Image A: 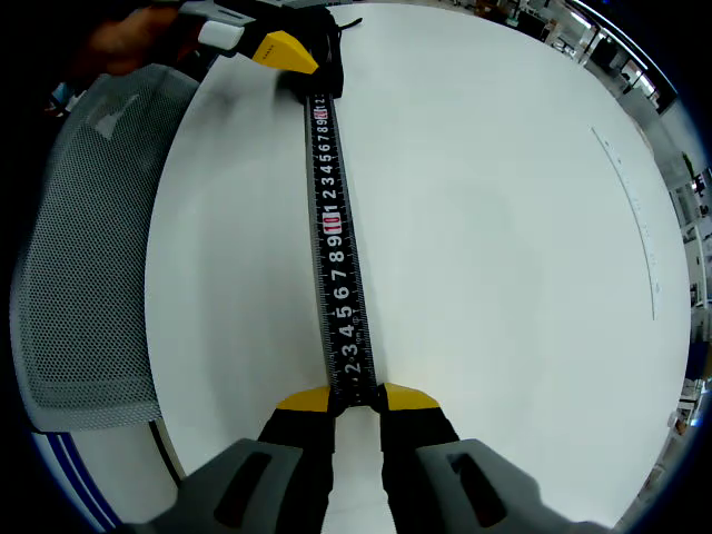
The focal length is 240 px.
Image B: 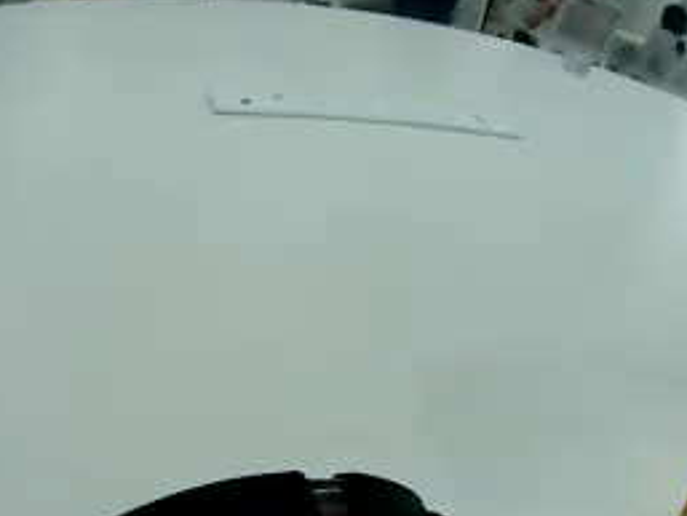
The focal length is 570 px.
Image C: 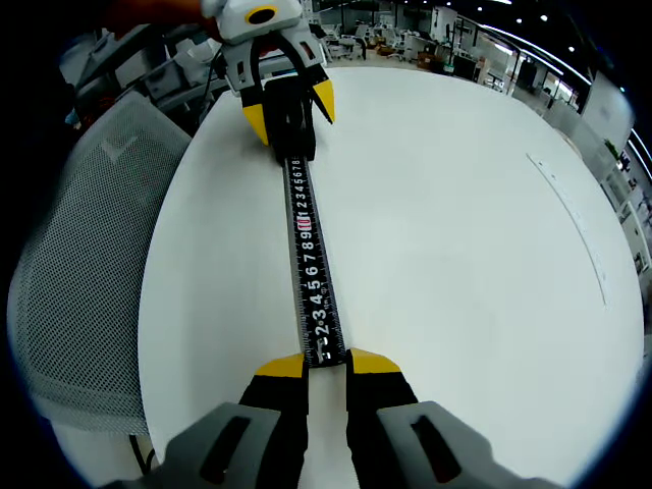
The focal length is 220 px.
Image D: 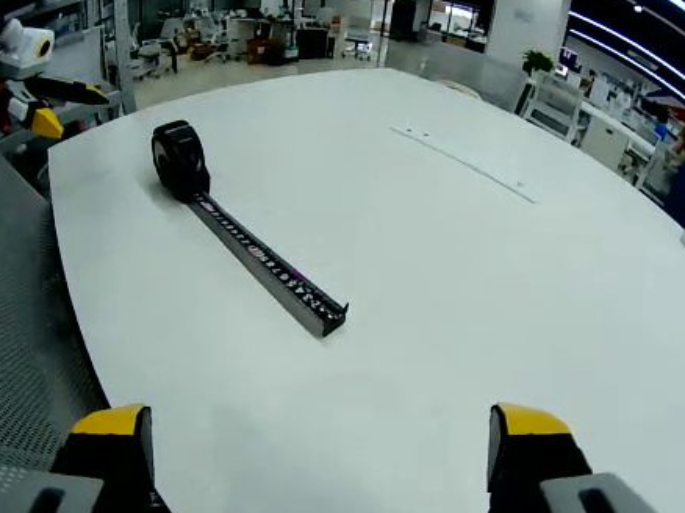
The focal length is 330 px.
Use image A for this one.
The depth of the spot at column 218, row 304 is 13.7 centimetres.
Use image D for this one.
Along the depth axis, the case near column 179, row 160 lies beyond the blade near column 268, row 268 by 4.4 centimetres.
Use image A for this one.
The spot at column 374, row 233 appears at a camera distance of 14.2 centimetres.
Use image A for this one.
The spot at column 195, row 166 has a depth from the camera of 16.0 centimetres.
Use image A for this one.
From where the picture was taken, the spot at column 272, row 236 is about 14.4 centimetres away.
